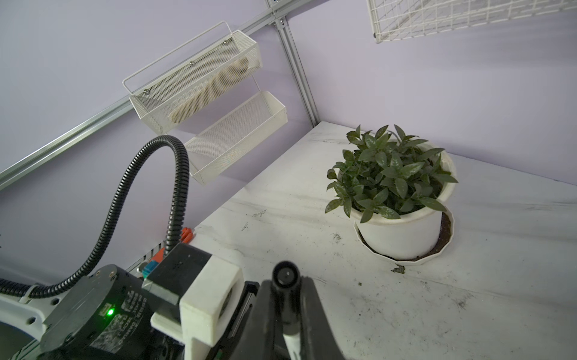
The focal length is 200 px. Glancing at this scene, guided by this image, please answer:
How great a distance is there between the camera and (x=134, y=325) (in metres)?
0.156

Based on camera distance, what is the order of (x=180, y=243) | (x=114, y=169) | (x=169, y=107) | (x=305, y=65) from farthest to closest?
(x=305, y=65), (x=114, y=169), (x=169, y=107), (x=180, y=243)

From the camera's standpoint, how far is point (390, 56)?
44.4 cm

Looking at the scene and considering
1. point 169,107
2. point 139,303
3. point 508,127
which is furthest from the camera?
point 169,107

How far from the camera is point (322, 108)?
0.791 meters

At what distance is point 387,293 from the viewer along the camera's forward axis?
329 millimetres

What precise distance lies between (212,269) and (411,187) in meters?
0.269

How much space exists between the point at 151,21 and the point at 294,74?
1.452ft

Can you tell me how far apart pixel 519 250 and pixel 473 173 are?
154mm

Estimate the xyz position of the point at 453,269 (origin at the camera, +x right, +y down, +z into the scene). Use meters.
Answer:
(0.261, 0.138, 0.314)

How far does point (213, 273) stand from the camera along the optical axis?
0.374ft

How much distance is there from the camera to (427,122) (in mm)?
460

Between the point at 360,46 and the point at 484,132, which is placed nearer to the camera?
the point at 484,132

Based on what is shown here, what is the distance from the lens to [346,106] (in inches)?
26.10

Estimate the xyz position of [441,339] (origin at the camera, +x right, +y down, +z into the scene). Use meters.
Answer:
(0.209, 0.206, 0.269)

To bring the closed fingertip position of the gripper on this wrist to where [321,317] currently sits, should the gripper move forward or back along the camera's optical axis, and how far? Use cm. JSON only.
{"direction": "back", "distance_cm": 2.6}

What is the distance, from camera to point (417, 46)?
0.389 meters

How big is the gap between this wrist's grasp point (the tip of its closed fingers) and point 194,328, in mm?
51

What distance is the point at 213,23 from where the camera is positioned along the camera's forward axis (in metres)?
0.576

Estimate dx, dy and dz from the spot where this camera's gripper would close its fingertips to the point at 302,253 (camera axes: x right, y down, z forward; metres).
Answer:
(0.039, 0.115, 0.355)

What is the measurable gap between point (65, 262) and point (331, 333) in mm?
868

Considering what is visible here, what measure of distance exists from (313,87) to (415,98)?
1.236 feet

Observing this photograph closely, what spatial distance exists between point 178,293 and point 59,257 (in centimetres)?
78.3

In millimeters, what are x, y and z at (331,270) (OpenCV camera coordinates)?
(90, 176, 396)

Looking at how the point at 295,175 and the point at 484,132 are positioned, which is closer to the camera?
the point at 484,132

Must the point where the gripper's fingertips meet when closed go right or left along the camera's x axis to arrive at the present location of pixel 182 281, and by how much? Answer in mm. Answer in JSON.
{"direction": "left", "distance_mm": 53}

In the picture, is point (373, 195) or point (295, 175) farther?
point (295, 175)
